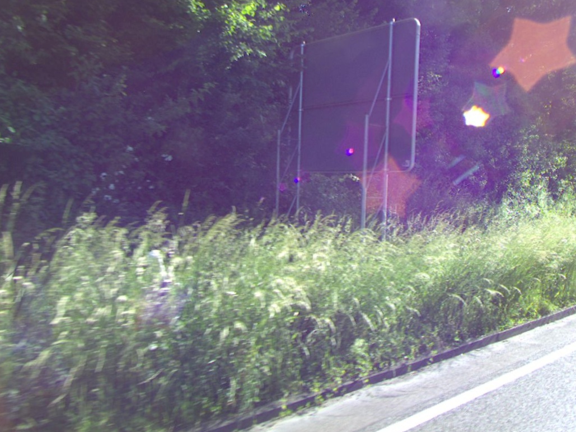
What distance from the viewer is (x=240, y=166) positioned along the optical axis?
9.71 m

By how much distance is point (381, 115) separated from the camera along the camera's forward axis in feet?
27.7

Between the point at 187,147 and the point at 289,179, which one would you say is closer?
the point at 187,147

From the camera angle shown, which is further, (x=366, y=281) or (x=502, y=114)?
(x=502, y=114)

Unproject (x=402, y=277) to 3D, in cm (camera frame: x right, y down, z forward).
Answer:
(125, 65, 631)

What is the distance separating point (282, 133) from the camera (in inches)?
376

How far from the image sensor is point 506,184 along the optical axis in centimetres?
1778

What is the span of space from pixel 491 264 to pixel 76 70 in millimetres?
5845

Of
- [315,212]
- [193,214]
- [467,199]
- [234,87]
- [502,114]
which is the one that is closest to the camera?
[193,214]

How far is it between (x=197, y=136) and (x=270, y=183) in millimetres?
1544

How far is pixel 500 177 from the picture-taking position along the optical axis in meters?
17.9

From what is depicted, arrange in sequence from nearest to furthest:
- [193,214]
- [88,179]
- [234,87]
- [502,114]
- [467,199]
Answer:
[88,179] < [193,214] < [234,87] < [467,199] < [502,114]

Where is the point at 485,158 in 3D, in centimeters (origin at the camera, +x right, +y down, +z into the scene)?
(565, -161, 1667)

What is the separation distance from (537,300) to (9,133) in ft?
23.5

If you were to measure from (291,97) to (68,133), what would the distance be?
401 centimetres

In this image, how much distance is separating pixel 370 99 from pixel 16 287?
5.83m

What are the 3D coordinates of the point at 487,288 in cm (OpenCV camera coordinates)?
(248, 87, 726)

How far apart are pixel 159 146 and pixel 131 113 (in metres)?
0.69

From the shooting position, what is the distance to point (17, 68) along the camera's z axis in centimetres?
714

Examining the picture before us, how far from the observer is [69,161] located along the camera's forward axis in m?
6.79

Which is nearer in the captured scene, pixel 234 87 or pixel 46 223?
pixel 46 223

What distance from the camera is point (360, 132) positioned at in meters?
8.72

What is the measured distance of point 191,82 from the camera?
8.74 metres
